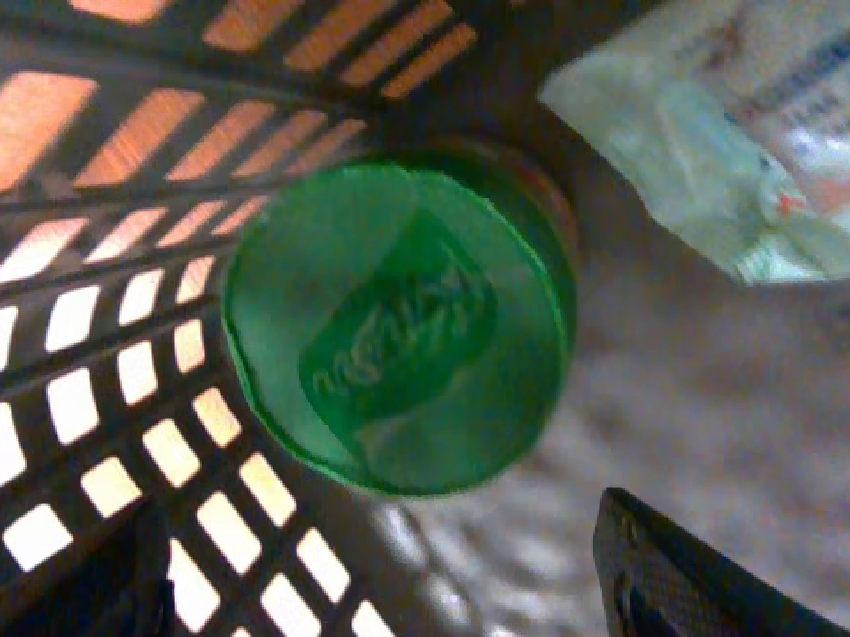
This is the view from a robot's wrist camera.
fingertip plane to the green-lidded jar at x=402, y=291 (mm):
27
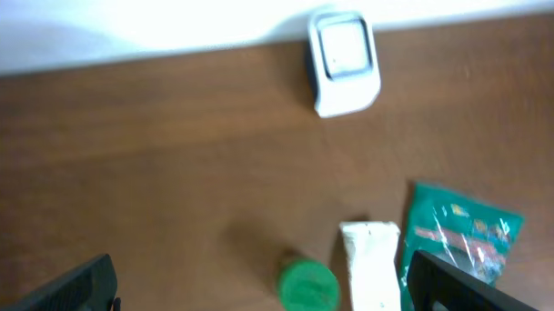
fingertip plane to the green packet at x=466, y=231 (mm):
254
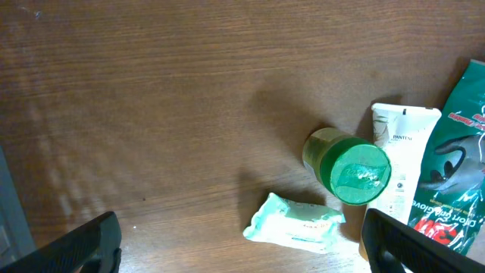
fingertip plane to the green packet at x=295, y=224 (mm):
152
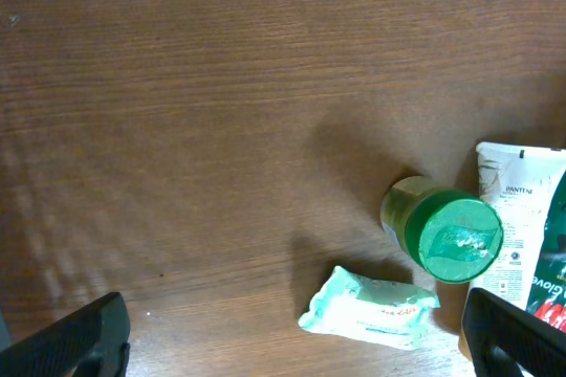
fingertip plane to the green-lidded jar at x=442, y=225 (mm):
133
